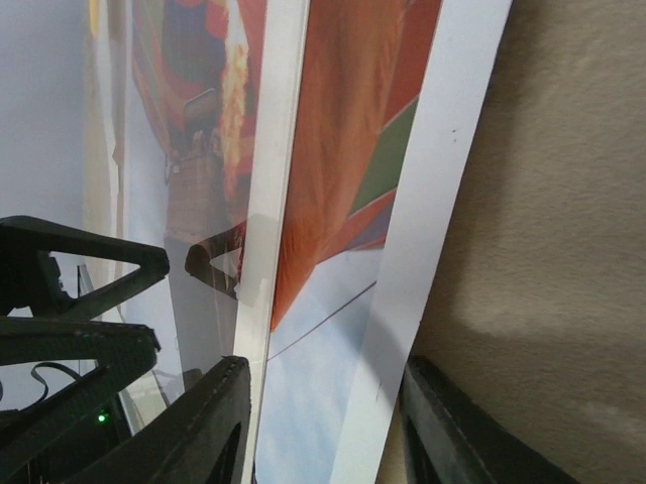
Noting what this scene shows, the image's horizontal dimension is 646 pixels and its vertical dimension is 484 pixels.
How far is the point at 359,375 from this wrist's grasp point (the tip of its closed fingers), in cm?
1.0

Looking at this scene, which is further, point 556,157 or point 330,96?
point 330,96

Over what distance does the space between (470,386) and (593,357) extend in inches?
0.98

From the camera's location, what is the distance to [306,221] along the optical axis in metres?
0.120

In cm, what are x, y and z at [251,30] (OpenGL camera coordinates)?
(-2.6, 7.6, -14.2)

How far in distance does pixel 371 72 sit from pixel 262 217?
0.066 meters

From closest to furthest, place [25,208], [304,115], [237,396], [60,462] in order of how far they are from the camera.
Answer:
[237,396], [304,115], [60,462], [25,208]

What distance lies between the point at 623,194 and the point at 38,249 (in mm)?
227

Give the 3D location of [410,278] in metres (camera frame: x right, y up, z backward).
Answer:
(0.019, -0.009, -0.088)

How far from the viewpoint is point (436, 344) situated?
8.8 cm

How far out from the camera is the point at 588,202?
64 mm

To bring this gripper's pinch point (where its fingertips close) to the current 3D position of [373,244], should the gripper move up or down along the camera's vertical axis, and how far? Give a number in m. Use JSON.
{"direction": "up", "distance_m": 0.032}

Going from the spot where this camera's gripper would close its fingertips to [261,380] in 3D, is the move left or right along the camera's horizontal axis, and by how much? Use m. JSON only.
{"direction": "left", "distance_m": 0.024}

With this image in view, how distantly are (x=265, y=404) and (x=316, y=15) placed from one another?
0.131 metres

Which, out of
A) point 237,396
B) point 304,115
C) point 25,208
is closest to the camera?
point 237,396

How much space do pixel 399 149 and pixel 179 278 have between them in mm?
175

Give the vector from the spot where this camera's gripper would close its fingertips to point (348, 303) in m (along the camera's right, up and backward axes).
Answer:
(0.006, 0.017, -0.009)

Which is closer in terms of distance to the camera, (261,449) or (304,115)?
(304,115)

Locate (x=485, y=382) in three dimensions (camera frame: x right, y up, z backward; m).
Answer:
(0.033, -0.029, -0.080)

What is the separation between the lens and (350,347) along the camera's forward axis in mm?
104

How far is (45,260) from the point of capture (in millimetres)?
197

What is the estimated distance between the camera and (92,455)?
38.4cm

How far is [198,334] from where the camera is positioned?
0.204m

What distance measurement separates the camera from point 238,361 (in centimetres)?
9.4

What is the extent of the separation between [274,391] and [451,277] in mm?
85

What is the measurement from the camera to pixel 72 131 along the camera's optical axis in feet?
1.808

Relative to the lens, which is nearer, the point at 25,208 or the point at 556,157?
the point at 556,157
